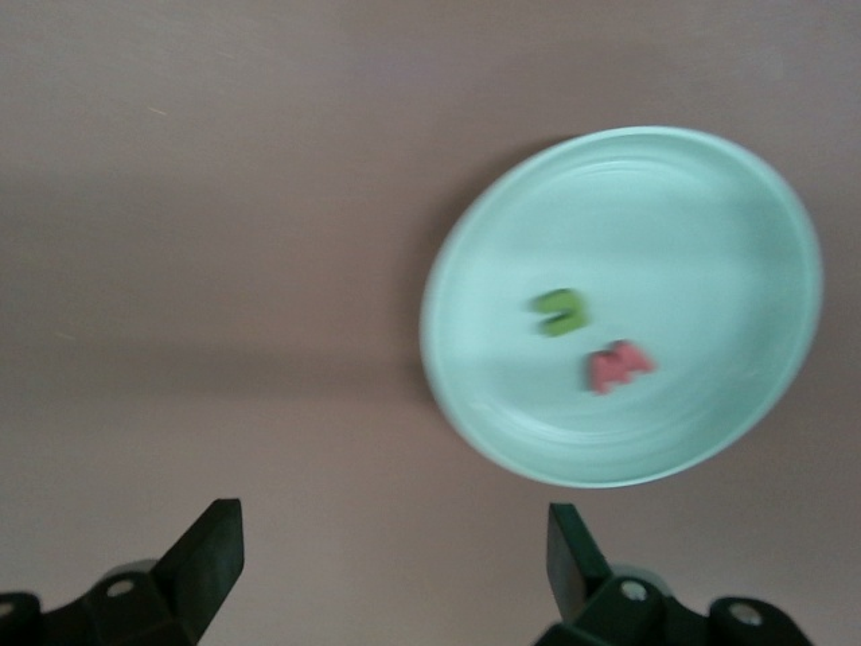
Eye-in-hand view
Width-wise, the green plate comes in at 20.1 cm.
